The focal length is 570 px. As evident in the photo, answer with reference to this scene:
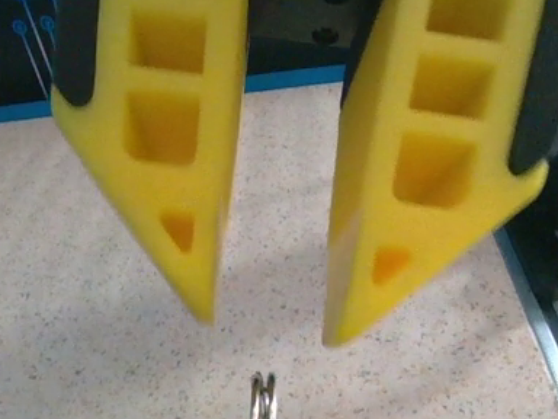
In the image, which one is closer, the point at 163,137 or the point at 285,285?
the point at 163,137

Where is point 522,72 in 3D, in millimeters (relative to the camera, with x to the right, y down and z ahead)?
(33, -19, 81)

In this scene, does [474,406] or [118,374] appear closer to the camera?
[474,406]

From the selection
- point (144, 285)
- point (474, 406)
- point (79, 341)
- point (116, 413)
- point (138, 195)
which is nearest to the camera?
point (138, 195)

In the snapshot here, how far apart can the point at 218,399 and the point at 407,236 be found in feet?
0.917

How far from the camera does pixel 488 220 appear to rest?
81mm

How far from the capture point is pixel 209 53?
78 millimetres

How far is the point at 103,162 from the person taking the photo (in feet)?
0.258

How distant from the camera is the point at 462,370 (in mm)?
330

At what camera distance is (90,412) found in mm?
334

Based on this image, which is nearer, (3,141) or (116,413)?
(116,413)

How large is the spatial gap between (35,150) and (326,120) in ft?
1.052

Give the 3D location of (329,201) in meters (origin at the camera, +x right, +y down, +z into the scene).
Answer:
(0.041, -0.006, 0.477)

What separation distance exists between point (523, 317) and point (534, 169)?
1.006ft

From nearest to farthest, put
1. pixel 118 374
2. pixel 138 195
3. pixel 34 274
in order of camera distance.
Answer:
1. pixel 138 195
2. pixel 118 374
3. pixel 34 274

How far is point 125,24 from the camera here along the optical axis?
0.078 metres

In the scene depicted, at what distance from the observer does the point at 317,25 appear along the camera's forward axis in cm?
13.5

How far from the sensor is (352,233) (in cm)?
8.6

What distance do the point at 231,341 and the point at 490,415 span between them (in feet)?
0.528

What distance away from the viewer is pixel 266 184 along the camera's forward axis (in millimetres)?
509

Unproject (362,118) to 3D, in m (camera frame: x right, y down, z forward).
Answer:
(0.014, -0.015, 0.095)

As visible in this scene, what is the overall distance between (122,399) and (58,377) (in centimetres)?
5.3

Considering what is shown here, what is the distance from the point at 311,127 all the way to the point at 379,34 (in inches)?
19.28
